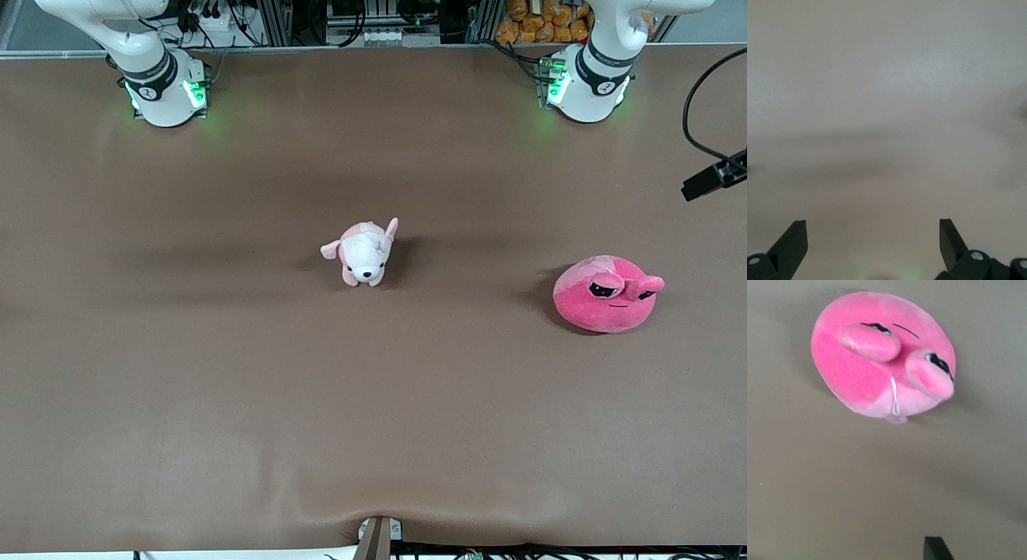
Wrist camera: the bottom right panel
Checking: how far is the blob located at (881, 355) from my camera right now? ~33.6 cm
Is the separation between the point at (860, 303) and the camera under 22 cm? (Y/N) N
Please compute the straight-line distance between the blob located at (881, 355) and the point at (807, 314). ~20.6 cm
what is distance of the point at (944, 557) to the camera ~13.2 cm
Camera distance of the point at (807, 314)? ~48.9 cm
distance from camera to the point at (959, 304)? ~49.1 cm
